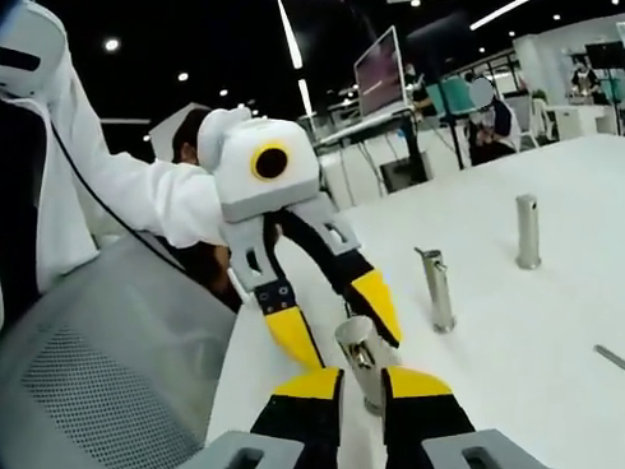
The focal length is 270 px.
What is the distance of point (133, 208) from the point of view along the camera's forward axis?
0.28 meters

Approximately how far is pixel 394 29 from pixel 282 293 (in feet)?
2.37

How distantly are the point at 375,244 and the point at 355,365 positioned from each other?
25.6 cm

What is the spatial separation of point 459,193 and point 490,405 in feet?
1.31

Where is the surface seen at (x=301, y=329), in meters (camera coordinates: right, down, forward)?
(-0.007, 0.052, 0.141)

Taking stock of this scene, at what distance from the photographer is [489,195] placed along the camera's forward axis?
367mm

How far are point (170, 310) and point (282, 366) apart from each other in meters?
0.15

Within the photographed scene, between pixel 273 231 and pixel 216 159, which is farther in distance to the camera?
pixel 273 231

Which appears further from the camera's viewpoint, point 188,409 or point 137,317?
point 137,317

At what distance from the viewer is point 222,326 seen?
29.9 cm

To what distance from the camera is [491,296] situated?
0.586ft

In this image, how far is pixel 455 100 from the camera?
1.48 metres

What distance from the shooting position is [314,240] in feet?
0.65

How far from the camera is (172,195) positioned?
0.29 m

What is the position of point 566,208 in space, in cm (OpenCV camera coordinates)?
(32.6, -4.1, 23.2)

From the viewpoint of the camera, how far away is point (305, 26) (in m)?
2.90

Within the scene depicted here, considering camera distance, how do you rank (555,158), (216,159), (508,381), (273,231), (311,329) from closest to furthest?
(508,381) → (216,159) → (273,231) → (311,329) → (555,158)

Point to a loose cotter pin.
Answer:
[624,367]
